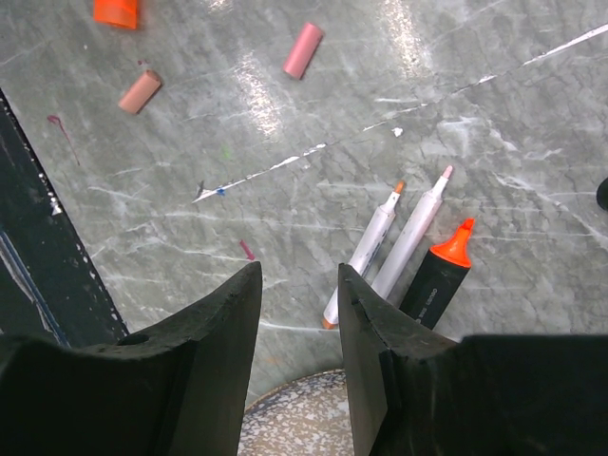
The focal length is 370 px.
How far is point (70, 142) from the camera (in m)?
0.274
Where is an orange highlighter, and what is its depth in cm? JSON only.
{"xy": [446, 263], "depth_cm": 22.6}
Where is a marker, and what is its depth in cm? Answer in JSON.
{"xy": [383, 218], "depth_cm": 23.4}
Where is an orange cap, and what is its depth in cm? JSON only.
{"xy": [119, 13], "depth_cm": 22.9}
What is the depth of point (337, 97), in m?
0.230
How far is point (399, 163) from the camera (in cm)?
23.3
